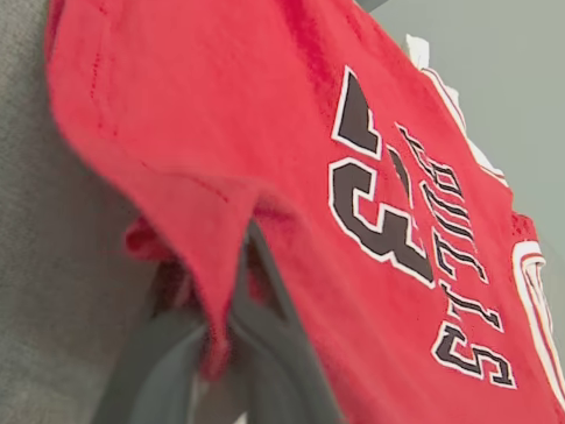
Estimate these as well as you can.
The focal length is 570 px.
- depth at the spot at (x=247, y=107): 9 inches
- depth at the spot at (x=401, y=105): 15 inches
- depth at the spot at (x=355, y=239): 10 inches
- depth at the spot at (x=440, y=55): 34 inches
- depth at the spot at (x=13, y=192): 6 inches
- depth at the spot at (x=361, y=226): 10 inches
